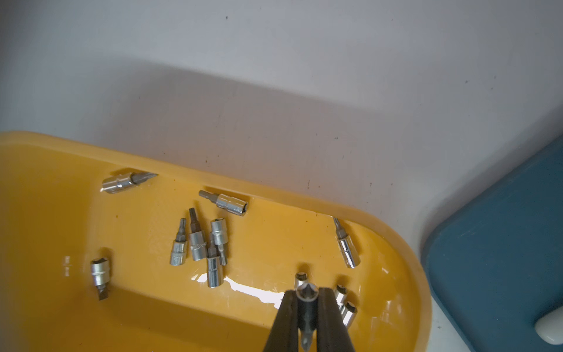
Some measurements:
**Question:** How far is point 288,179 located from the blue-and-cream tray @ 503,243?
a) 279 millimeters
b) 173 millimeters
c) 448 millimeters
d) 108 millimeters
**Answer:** b

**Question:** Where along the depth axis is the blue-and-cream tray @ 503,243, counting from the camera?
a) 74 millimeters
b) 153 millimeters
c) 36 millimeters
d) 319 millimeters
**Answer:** b

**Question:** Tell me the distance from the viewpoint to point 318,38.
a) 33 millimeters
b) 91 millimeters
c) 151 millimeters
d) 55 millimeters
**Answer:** c

